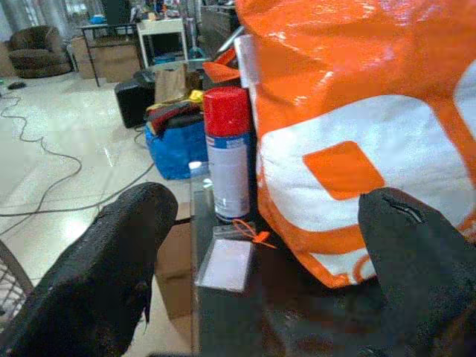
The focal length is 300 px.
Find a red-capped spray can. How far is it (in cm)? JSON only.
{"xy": [227, 111], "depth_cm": 36.6}
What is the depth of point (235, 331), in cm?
31.3
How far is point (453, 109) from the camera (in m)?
0.25
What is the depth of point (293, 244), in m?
0.34
